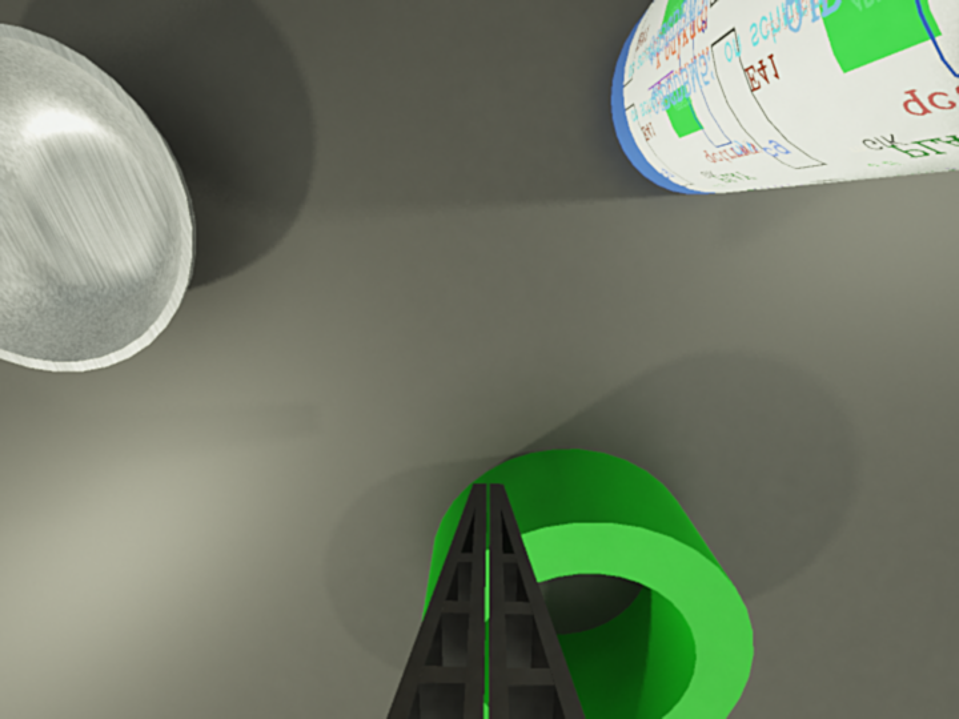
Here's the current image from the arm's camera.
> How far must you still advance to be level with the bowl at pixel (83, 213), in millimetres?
About 65 millimetres
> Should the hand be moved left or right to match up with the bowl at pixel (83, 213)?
Left
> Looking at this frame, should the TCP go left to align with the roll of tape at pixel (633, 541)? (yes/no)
No
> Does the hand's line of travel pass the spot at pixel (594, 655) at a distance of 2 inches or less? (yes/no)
No
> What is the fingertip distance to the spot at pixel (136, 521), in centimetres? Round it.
About 18 centimetres
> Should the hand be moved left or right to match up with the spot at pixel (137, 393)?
Left
